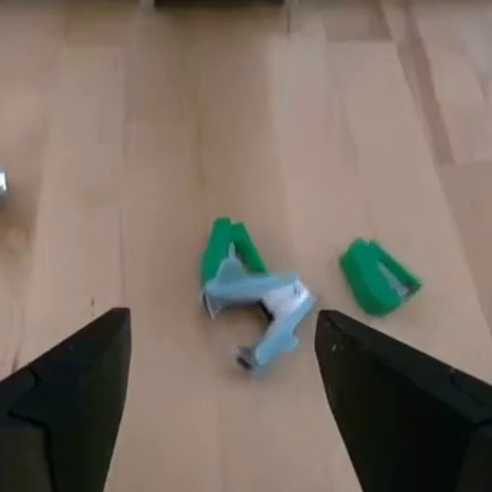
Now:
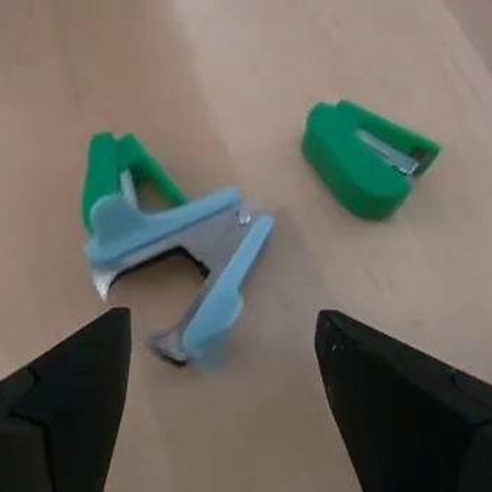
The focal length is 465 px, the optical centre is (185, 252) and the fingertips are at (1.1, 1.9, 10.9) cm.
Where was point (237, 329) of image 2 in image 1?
[293, 356]
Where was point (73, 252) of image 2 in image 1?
[183, 284]
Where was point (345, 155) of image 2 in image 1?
[367, 273]
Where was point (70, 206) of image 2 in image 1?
[186, 256]
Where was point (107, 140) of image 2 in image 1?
[227, 222]
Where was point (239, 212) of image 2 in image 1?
[297, 288]
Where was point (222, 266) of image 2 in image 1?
[284, 316]
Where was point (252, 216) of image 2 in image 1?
[304, 292]
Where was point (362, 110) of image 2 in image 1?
[382, 250]
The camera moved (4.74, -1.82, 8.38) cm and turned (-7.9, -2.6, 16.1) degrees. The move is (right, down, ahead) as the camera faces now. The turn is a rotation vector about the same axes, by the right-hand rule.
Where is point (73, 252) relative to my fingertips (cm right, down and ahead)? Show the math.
In image 1: (183, 284)
Lens distortion: small
Without the rotation = (183, 284) rotated by (7.9, 2.6, -16.1) degrees = (204, 217)
Parallax in x = 204 - 73 = 131 px
Pixels from centre = 204 - 185 = 19 px
Depth = (focal length * move right - pixels from centre * move ahead) / parallax = (465 * 4.74 - 19 * 8.38) / 131 = (2204.1 - 159.22) / 131 = 2044.88 / 131 = 15.6 cm
Right of the camera = (x - centre x) * depth / focal length = (73 - 185) * 15.6 / 465 = -3.8 cm
Down from the camera = (y - centre y) * depth / focal length = (252 - 252) * 15.6 / 465 = 0.0 cm
Offset = (right, down, depth) - fingertips = (-3.8, 0.0, 15.6) - (1.1, 1.9, 10.9) = (-4.9, -1.9, 4.7) cm
If I closed now, would that point be between the fingertips? no
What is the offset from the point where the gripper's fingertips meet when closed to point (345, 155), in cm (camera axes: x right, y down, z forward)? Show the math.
In image 1: (367, 273)
Lens distortion: small
Without the rotation = (367, 273) rotated by (7.9, 2.6, -16.1) degrees = (383, 153)
Parallax in x = 383 - 345 = 38 px
Pixels from centre = 383 - 185 = 198 px
Depth = (focal length * move right - pixels from centre * move ahead) / parallax = (465 * 4.74 - 198 * 8.38) / 38 = (2204.1 - 1659.24) / 38 = 544.86 / 38 = 14.3 cm
Right of the camera = (x - centre x) * depth / focal length = (345 - 185) * 14.3 / 465 = 4.9 cm
Down from the camera = (y - centre y) * depth / focal length = (155 - 252) * 14.3 / 465 = -3.0 cm
Offset = (right, down, depth) - fingertips = (4.9, -3.0, 14.3) - (1.1, 1.9, 10.9) = (3.8, -4.9, 3.4) cm
If I closed now, would that point be between the fingertips? no
